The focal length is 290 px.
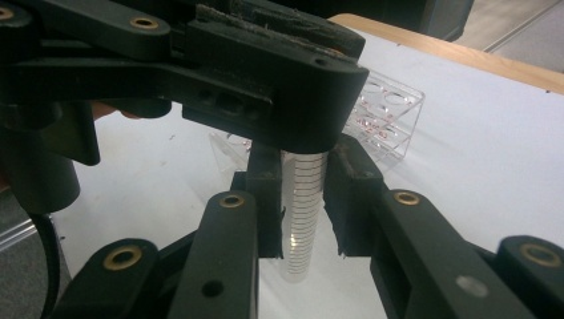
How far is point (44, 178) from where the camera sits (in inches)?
4.86

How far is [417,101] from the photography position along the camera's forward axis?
22.7 centimetres

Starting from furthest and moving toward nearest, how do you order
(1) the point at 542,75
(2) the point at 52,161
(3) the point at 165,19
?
(1) the point at 542,75, (2) the point at 52,161, (3) the point at 165,19

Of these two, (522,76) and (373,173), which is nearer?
(373,173)

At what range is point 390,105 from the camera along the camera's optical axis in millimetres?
224

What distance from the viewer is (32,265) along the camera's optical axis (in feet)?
3.194

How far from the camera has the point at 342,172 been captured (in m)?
0.080

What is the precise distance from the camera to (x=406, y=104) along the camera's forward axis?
22.4 cm

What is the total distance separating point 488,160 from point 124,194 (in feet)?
1.125

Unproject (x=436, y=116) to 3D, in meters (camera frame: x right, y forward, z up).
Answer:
(0.173, 0.321, 0.048)

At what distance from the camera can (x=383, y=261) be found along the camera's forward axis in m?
0.075

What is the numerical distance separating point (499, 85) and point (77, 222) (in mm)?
481

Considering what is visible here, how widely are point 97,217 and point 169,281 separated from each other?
23.4cm

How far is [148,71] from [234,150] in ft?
0.470

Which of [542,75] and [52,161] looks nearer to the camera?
[52,161]

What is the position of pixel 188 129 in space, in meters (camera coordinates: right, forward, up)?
(-0.107, 0.331, 0.034)

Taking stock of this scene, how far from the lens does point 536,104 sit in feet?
1.062
